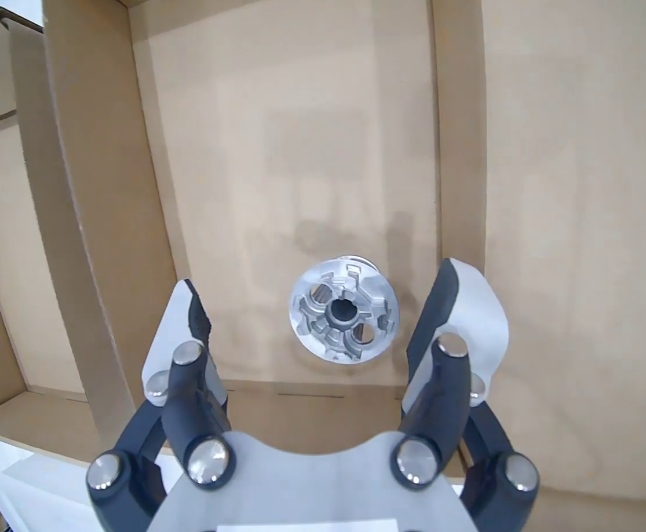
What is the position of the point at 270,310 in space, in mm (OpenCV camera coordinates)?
(-41, 35, 217)

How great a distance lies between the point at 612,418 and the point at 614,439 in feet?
0.037

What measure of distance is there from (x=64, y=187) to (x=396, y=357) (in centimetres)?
24.4

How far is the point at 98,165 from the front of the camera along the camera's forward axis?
16.4cm

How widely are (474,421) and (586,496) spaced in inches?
4.37

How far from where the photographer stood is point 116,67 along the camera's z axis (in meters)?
0.170

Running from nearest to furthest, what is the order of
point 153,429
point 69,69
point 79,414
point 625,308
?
point 153,429 < point 625,308 < point 69,69 < point 79,414

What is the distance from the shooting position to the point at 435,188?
0.173 metres

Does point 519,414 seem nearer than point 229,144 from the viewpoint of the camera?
Yes

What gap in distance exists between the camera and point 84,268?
0.169 metres

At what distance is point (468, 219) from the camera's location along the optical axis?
13.0cm

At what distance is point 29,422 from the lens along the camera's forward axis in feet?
0.832

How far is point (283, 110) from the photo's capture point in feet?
0.590

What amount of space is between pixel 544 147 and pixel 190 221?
217mm

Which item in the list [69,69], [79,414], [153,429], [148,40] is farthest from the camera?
[79,414]

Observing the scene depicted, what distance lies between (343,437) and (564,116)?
0.673 ft

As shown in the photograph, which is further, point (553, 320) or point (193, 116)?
point (193, 116)

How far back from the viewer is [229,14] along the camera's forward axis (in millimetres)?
167

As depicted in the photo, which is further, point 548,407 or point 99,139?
point 99,139

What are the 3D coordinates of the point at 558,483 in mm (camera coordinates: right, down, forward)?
(114, 107, 128)

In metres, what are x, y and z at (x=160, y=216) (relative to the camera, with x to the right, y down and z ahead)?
(-0.122, -0.036, 0.208)

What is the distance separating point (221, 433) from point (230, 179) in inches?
6.74

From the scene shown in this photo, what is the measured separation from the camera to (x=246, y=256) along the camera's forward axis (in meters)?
0.212
